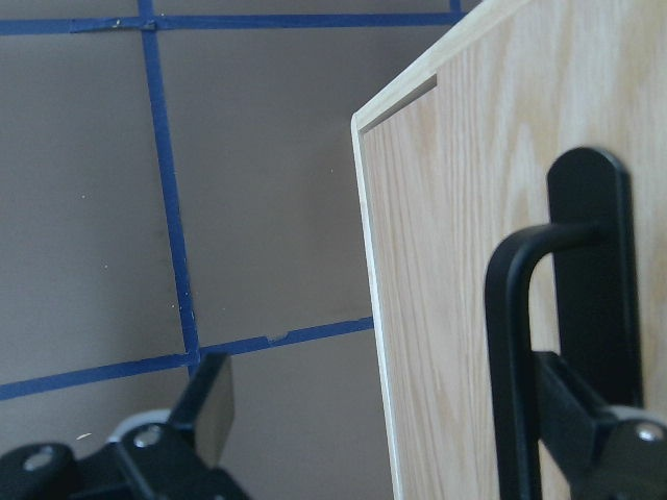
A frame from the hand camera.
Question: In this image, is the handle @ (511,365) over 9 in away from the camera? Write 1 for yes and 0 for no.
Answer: 0

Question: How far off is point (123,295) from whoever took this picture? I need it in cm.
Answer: I'd say 34.0 cm.

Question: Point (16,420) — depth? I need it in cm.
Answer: It's about 32.6 cm away.

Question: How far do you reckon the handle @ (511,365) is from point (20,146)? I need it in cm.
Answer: Around 33.3 cm.

